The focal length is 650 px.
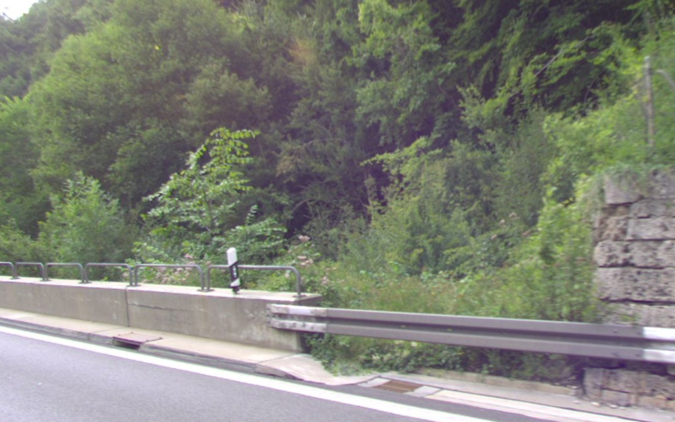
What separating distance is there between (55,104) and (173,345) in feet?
73.0

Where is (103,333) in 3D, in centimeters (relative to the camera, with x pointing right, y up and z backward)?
(-396, -208, -1188)

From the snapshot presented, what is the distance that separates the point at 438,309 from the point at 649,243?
325 cm

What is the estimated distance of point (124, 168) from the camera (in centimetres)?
2663

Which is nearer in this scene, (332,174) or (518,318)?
(518,318)

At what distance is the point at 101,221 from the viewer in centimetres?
2296

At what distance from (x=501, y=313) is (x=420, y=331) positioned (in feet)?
3.10

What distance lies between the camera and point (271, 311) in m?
9.12

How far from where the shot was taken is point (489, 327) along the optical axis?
655 cm

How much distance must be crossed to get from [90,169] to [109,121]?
2227 mm

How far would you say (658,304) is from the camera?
5.63 meters

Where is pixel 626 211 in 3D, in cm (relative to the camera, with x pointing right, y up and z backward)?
(292, 0, -628)

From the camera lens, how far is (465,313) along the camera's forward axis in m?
7.30

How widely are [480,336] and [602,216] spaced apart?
1.89 m

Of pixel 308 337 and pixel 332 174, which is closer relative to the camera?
pixel 308 337

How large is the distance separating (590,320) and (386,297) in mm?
3548

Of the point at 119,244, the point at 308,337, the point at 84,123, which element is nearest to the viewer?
the point at 308,337

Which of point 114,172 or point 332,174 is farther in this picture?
point 114,172

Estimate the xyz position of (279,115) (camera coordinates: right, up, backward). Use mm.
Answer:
(-2502, 4225, -30931)

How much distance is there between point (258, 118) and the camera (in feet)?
85.2

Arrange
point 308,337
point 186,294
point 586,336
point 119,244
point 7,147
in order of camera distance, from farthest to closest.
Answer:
point 7,147
point 119,244
point 186,294
point 308,337
point 586,336

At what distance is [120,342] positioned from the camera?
11.3 meters

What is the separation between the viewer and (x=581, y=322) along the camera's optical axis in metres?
6.26
